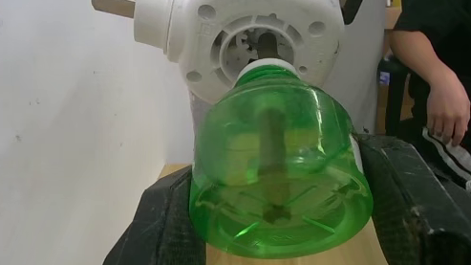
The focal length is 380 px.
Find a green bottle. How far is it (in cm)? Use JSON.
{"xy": [280, 190], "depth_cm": 7.9}
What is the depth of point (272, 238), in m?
0.091
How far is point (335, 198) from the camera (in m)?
0.083
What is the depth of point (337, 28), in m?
0.113
